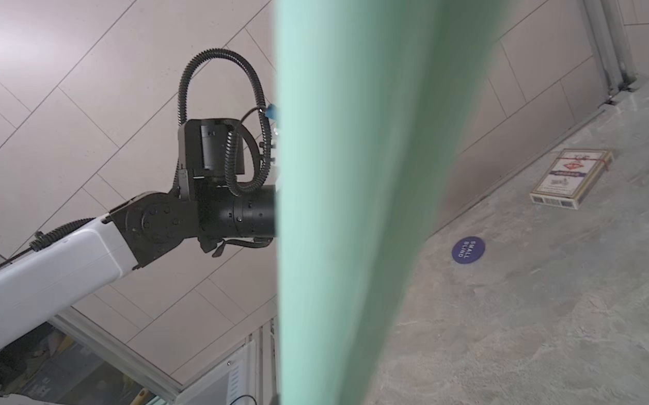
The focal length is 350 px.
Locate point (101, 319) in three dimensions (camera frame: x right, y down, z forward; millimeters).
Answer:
(-456, 223, 678)

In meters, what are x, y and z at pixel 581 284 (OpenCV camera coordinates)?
(0.293, 0.088, 0.417)

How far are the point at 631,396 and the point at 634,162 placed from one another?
11.73 inches

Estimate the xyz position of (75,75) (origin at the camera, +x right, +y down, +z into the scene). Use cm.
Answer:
(-38.7, -18.3, 51.7)

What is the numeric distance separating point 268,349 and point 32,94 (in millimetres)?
572

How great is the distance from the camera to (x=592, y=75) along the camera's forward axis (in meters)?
0.62

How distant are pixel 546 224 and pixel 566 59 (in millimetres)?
288

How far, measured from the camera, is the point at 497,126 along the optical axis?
0.64 metres

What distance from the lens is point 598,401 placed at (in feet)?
1.10

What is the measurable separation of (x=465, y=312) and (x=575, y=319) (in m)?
0.12

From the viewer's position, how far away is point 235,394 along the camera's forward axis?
64.2 cm

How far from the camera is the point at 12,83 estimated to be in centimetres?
50.7

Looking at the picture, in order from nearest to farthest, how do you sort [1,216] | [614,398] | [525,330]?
[614,398], [525,330], [1,216]

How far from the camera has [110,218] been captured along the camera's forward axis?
0.34 m

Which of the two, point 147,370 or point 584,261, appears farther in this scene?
point 147,370

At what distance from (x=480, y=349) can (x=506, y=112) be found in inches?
15.39

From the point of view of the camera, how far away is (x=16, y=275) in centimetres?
29.3

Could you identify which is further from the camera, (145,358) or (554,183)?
(145,358)

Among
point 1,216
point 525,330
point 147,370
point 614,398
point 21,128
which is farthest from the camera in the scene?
point 147,370

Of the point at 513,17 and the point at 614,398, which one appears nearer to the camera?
the point at 614,398

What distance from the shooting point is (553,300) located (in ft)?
1.39

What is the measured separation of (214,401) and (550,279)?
2.014ft

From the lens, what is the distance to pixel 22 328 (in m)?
0.30
